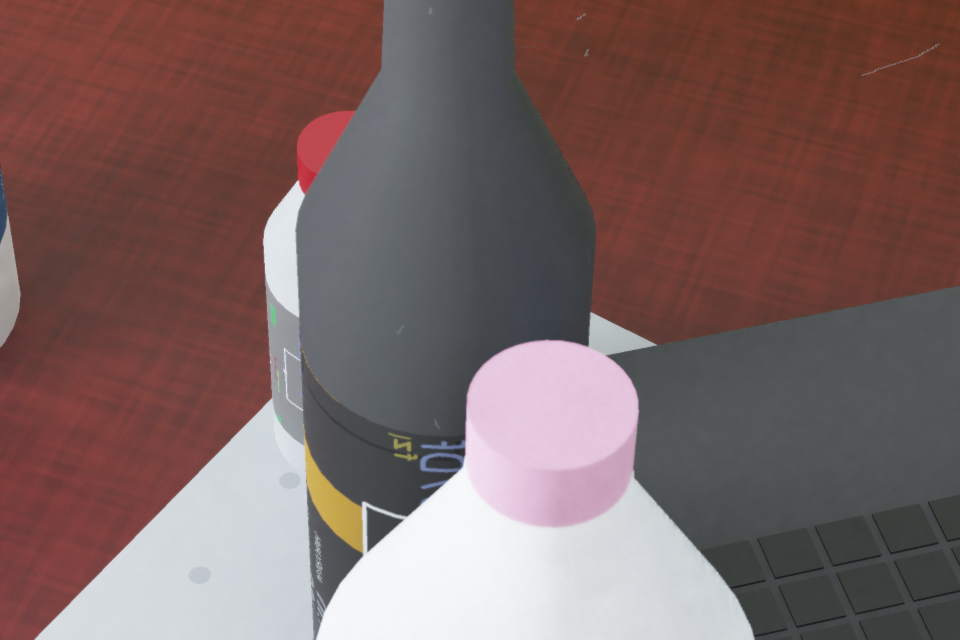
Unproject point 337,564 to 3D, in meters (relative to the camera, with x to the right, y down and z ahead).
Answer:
(-0.039, 0.067, 0.728)

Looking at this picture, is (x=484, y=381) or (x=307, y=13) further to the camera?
(x=307, y=13)

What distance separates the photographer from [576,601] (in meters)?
0.474

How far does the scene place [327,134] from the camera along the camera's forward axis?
77.9 centimetres

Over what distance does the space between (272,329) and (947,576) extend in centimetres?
22.1

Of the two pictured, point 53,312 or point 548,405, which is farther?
point 53,312

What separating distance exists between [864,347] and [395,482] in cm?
24.8

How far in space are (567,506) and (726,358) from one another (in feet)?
1.380

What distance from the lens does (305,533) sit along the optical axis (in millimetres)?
837

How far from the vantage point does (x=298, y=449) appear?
84.6 centimetres

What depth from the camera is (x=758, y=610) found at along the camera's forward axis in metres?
0.804

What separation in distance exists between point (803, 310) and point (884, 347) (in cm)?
3.8

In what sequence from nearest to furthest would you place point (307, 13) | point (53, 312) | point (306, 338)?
1. point (306, 338)
2. point (53, 312)
3. point (307, 13)

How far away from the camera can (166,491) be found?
33.39 inches

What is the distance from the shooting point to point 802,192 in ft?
3.108

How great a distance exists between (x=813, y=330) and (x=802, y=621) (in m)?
0.122

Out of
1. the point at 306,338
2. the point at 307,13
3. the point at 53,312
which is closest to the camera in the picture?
the point at 306,338

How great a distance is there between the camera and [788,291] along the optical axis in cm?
91.4

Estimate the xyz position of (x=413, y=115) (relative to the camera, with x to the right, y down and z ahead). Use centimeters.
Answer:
(-1.6, -4.8, 62.1)

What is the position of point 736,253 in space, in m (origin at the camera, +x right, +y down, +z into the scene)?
(0.090, -0.023, 0.926)

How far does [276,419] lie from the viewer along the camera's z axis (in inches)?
33.57

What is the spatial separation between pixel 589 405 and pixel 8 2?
1.961 ft
